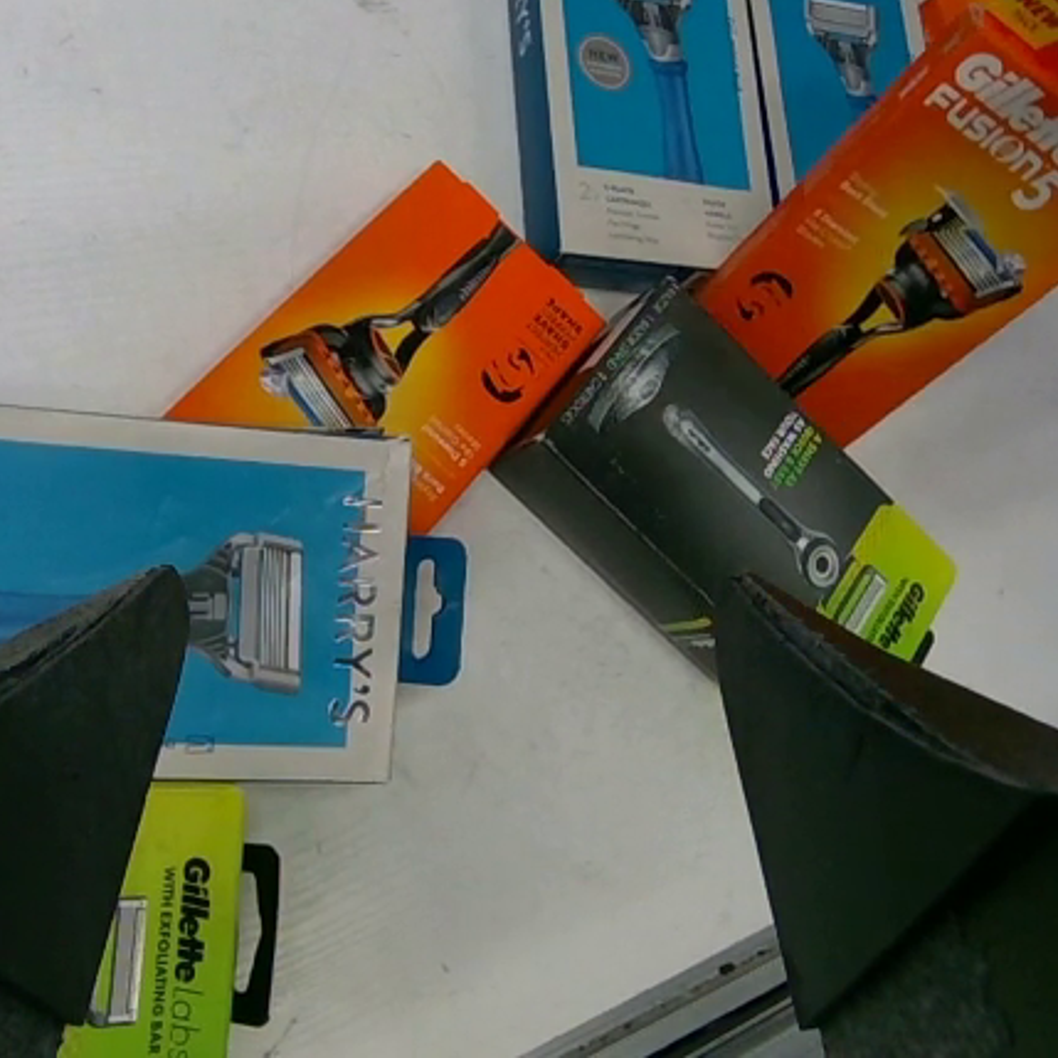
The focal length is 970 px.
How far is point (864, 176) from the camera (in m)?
0.37
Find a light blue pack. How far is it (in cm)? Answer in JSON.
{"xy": [642, 139], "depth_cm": 42.8}
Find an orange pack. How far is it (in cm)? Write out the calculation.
Position in the image: (432, 331)
Endpoints: (303, 285), (485, 462)
Apparent size = √((485 - 303)² + (462 - 285)²) = 254 px
Physical size ≈ 9.7 cm
Distance from the camera = focal length × physical size / apparent size = 970 × 9.7 / 254 = 37.0 cm
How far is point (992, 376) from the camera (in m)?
0.53
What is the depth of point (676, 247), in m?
0.42
